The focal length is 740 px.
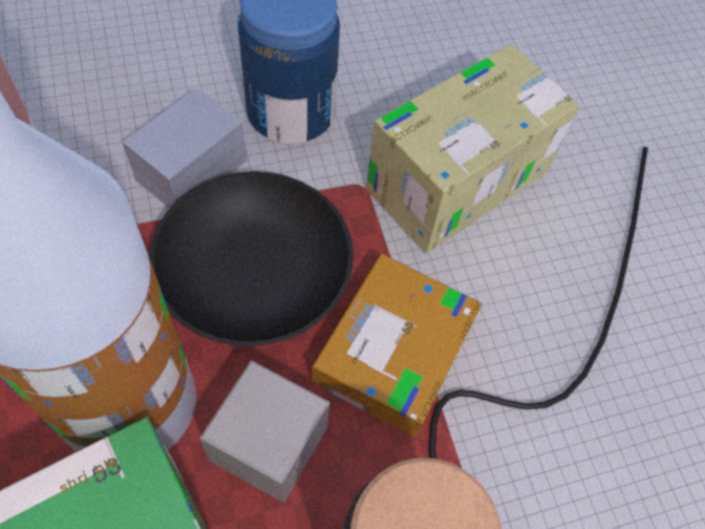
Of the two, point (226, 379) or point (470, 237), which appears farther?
point (470, 237)

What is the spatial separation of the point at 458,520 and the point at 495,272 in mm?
237

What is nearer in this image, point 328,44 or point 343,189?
point 328,44

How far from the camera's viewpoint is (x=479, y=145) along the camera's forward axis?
1.478 feet

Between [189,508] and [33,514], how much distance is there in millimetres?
65

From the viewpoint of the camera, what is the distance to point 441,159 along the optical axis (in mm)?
444

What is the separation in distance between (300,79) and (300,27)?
3.7 cm

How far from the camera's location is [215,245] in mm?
487

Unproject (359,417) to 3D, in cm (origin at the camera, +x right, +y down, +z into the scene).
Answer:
(0.4, 9.0, 44.0)

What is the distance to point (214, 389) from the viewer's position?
17.46 inches

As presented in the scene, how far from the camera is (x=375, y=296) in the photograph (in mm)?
448

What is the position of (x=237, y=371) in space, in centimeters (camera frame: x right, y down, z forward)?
(-6.9, 6.4, 45.0)

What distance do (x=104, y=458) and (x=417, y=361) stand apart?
17.6 cm

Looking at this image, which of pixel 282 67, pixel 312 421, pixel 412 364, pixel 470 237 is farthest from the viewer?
pixel 470 237

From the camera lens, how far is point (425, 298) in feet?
1.47

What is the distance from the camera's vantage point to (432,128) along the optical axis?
0.46m

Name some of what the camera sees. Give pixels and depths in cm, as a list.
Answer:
- block [186,147]: 48.0 cm
- cube [265,430]: 38.4 cm
- box [467,145]: 45.0 cm
- bowl [252,258]: 48.3 cm

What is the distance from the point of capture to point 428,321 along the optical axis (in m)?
0.44
